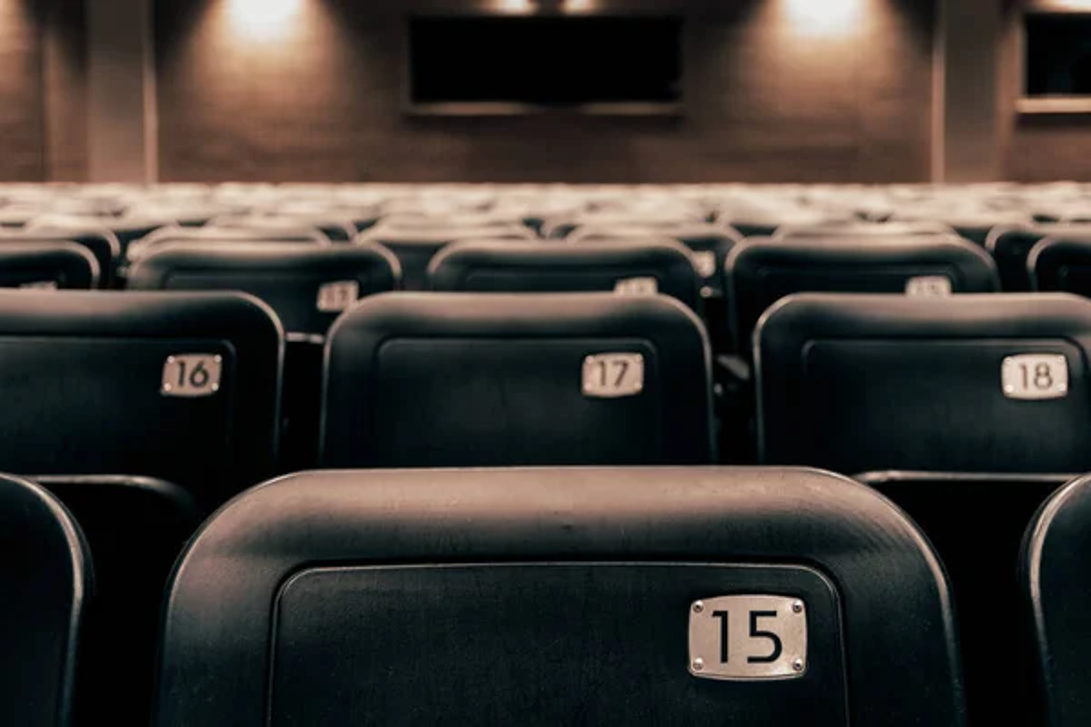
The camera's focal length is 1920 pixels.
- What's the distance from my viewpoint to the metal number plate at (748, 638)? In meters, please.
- approx. 1.308 meters
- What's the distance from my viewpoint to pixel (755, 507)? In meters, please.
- approx. 1.337 meters
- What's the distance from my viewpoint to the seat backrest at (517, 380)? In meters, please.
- approx. 2.066 meters
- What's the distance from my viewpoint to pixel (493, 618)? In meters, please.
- approx. 1.313 meters
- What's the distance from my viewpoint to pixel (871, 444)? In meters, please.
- approx. 2.096 meters
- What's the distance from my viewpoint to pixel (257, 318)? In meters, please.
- approx. 2.130 meters
